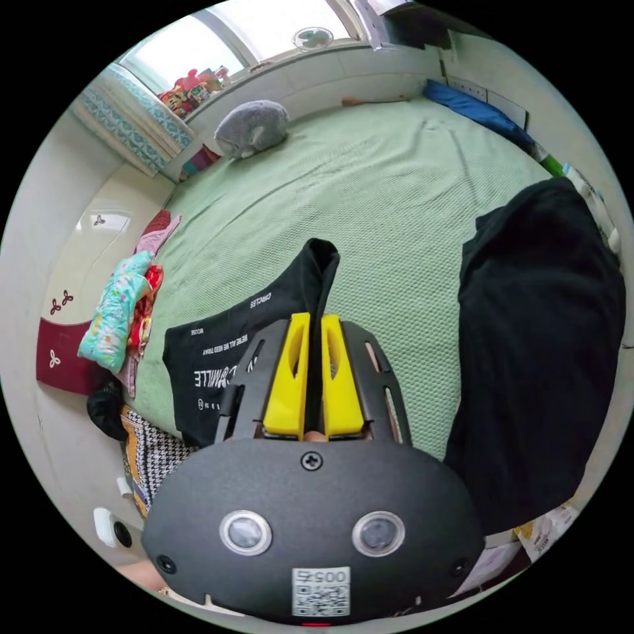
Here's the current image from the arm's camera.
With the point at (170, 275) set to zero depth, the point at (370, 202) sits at -283 millimeters.
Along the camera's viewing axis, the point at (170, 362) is 442 millimeters out.
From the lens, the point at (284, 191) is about 499 millimeters away.
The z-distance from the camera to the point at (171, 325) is 526 millimeters.
